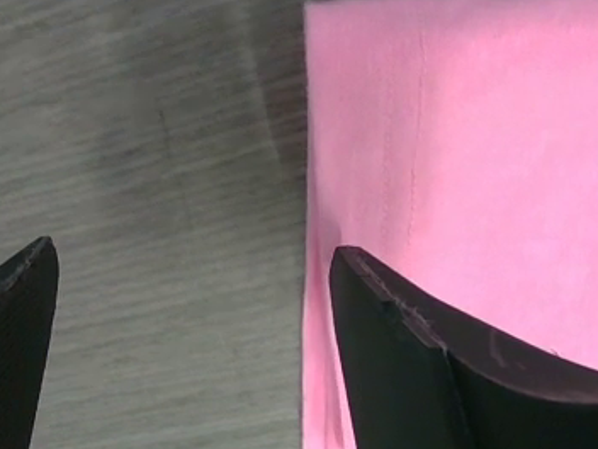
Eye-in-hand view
Depth-wise, along the approach, the pink cloth at column 539, row 150 lies in front of the fingers by 1.9 centimetres.
With the gripper as reference, the pink cloth at column 539, row 150 sits to the right.
